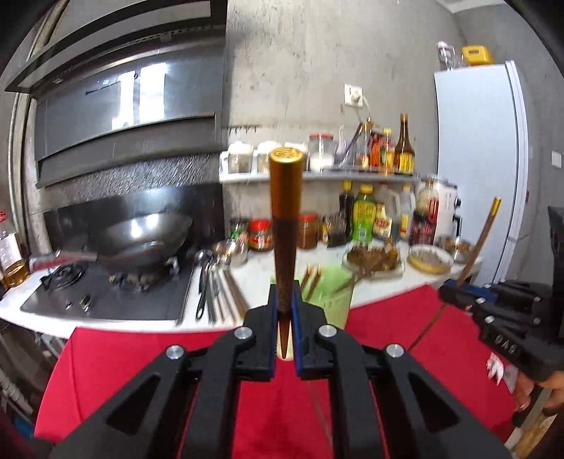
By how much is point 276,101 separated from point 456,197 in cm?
87.7

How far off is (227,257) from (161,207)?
32.7 cm

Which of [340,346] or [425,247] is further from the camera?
[425,247]

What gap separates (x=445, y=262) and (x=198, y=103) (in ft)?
3.27

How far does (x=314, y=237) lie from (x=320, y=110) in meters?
0.50

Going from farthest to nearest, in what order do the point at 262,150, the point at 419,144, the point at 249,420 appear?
the point at 419,144, the point at 262,150, the point at 249,420

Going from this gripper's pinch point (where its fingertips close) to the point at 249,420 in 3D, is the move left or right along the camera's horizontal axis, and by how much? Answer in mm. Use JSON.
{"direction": "left", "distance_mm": 47}

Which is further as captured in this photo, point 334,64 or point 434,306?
point 334,64

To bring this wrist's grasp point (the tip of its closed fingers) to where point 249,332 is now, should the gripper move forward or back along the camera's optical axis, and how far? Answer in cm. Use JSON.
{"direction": "back", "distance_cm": 5.3}

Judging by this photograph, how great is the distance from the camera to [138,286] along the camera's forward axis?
51.2 centimetres

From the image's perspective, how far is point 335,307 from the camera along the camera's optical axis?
1.140ft

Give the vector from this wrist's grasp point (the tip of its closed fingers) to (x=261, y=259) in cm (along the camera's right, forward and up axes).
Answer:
(-6.8, 61.5, -3.9)

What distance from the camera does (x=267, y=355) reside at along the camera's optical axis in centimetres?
7.0

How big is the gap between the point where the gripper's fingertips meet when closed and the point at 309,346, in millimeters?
59

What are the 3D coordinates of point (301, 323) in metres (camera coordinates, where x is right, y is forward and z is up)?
(0.008, 0.085, -0.035)

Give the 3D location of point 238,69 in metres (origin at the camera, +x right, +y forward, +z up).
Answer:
(-0.155, 0.601, 0.608)

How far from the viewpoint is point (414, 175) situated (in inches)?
30.32

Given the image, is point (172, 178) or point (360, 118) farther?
point (360, 118)

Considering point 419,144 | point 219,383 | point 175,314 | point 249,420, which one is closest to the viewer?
point 219,383

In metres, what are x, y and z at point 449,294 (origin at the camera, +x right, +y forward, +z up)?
(0.159, 0.156, -0.053)

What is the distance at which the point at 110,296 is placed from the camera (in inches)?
18.43

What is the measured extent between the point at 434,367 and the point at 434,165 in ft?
3.49

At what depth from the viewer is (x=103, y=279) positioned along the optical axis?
54.0cm

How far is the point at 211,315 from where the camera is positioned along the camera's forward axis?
1.527 ft

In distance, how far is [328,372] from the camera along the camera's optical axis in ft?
0.21

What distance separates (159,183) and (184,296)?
16.93 inches

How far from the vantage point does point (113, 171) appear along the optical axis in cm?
61.4
